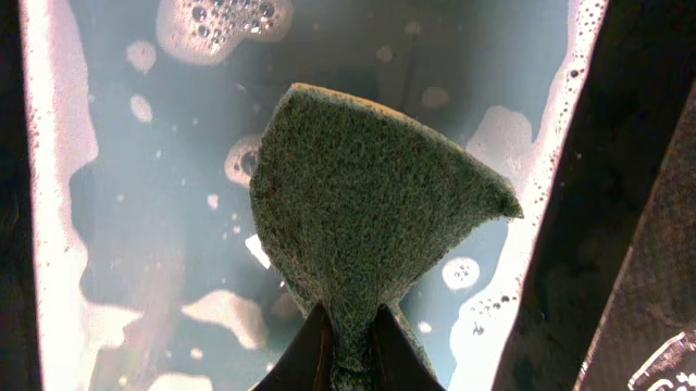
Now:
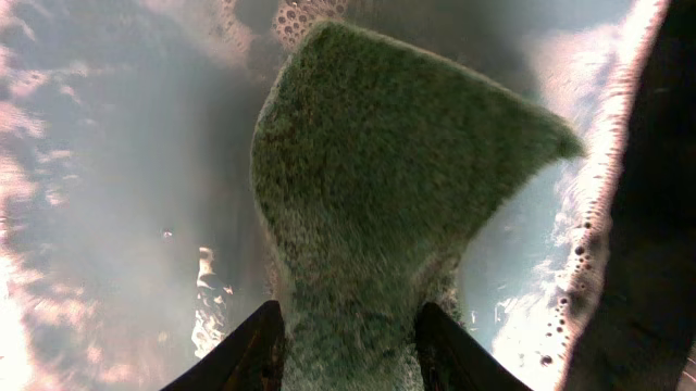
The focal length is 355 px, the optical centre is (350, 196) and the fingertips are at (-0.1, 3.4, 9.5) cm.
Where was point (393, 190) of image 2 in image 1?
[358, 246]
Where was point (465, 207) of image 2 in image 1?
[420, 257]
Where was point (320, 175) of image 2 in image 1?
[301, 227]
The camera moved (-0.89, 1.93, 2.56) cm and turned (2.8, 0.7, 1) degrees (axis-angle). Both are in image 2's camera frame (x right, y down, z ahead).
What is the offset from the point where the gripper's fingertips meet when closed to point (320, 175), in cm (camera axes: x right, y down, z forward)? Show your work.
Match in image 1: (301, 227)
Lens distortion: small
Corrected for the turn = (301, 227) rotated by (-2.8, -0.7, -1) degrees = (297, 246)
Parallax in y = 246 - 175 = 71 px
Pixels from centre = 246 - 196 = 50 px
Depth = (focal length * move down - pixels from centre * move ahead) / parallax = (355 * 1.93 - 50 * 2.56) / 71 = (685.15 - 128) / 71 = 557.15 / 71 = 7.8 cm
Right of the camera = (x - centre x) * depth / focal length = (320 - 350) * 7.8 / 355 = -0.7 cm
Down from the camera = (y - centre y) * depth / focal length = (175 - 196) * 7.8 / 355 = -0.5 cm
From the fingertips = (right, down, depth) - fingertips = (-0.7, -0.5, 7.8) - (-0.1, 3.4, 9.5) = (-0.6, -3.9, -1.7) cm
Would closing now pinch that exact spot? no
